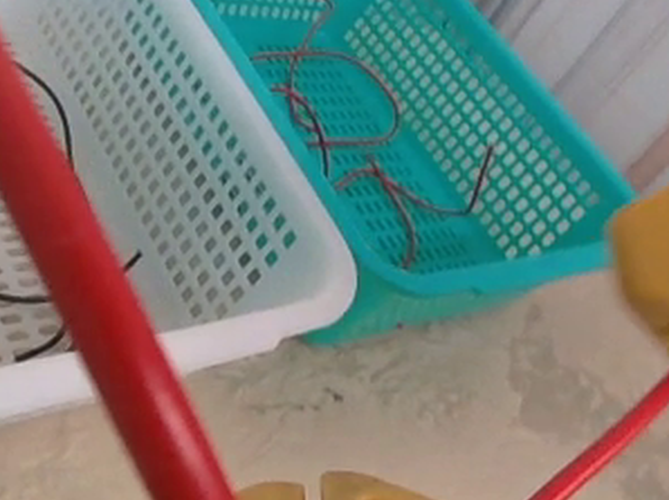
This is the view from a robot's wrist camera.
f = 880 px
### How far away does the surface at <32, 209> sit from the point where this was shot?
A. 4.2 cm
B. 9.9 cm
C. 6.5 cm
A.

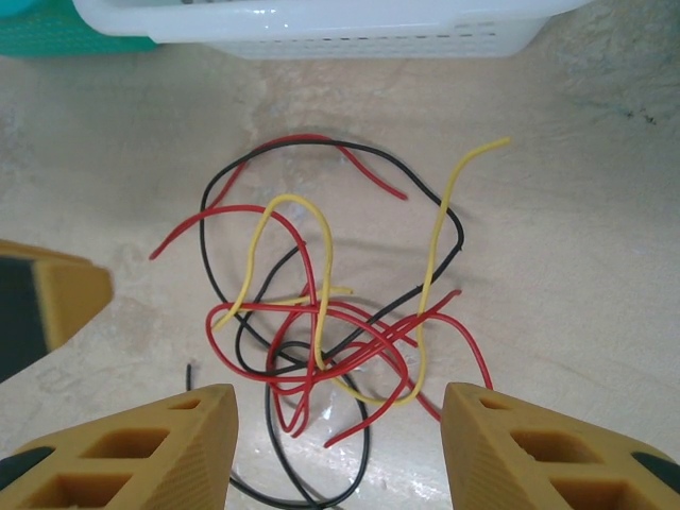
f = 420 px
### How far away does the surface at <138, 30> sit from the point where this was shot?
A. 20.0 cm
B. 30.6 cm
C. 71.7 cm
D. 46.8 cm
A.

